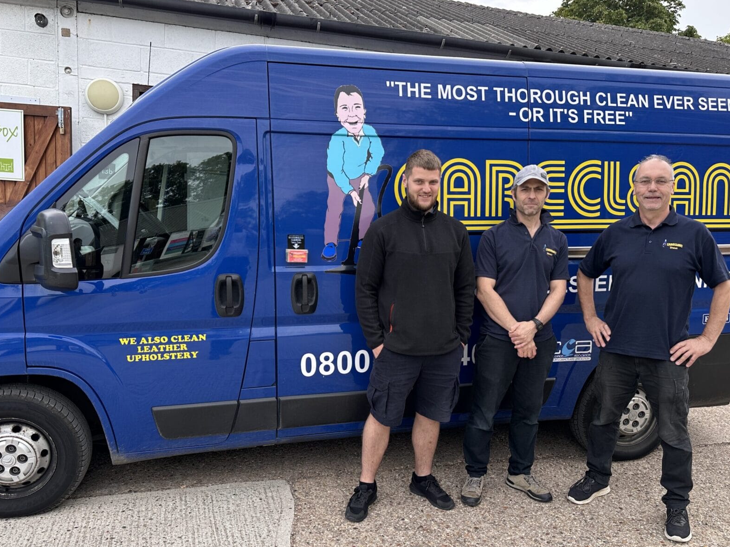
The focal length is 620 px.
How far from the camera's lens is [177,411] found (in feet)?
10.4

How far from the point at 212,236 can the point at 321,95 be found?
93 centimetres

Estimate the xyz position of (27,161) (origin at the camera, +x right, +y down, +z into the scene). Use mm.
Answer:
(-3333, -1105, 6230)

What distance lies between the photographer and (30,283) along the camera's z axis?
298cm

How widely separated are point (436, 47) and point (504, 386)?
510cm

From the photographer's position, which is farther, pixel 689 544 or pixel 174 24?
pixel 174 24

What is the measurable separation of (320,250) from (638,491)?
2289mm

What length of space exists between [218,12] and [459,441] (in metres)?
4.95

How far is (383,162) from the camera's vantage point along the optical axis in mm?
3337

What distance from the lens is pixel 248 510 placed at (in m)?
3.22

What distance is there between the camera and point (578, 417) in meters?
3.83

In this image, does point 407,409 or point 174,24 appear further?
point 174,24

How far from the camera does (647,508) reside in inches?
129

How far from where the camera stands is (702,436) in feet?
14.3

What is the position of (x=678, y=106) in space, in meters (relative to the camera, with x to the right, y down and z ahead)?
(1.90, -1.02, 3.73)

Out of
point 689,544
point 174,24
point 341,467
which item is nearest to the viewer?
point 689,544

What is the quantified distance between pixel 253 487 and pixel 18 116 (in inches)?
185

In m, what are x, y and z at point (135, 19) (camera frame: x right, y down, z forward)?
(-2.32, -2.57, 6.39)

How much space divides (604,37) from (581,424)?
10.2 meters

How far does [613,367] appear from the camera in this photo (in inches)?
126

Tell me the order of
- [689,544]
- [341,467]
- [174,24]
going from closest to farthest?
[689,544], [341,467], [174,24]

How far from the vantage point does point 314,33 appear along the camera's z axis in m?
6.90

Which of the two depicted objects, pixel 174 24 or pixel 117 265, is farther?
pixel 174 24
